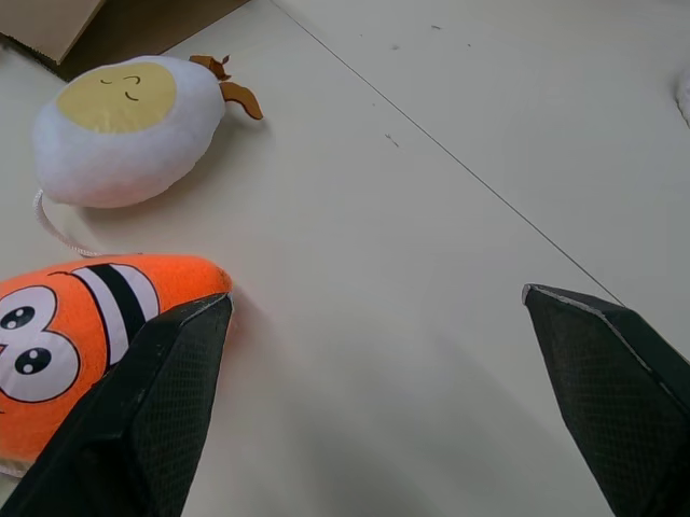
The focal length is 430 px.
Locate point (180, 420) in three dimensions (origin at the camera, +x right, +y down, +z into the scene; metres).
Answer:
(-0.027, 0.027, 0.071)

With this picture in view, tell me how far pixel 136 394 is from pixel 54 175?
0.165m

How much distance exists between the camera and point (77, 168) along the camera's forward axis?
0.183 m

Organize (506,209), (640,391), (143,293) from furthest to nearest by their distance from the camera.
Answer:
(506,209)
(143,293)
(640,391)

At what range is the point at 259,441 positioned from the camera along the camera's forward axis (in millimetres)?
162

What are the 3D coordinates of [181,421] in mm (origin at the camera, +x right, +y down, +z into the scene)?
(-27, 28, 71)

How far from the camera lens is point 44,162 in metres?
0.184

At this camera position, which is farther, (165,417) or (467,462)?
(467,462)

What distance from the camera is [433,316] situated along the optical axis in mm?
198

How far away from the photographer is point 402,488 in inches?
6.28

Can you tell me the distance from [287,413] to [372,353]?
0.044m

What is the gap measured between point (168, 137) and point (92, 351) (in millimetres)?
106

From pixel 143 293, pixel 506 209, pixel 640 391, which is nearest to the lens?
pixel 640 391

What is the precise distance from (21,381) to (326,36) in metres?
0.278

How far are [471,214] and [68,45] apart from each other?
0.252 m

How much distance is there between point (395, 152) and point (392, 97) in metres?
0.049

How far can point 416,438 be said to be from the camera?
0.168 m

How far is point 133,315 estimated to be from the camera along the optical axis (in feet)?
0.483

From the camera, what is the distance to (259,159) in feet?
0.786

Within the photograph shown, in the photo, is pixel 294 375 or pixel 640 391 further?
pixel 294 375

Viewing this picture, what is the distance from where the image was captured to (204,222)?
21.6 cm

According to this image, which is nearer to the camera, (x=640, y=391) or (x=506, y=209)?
(x=640, y=391)

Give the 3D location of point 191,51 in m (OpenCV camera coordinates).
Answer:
(-0.098, -0.137, 0.279)
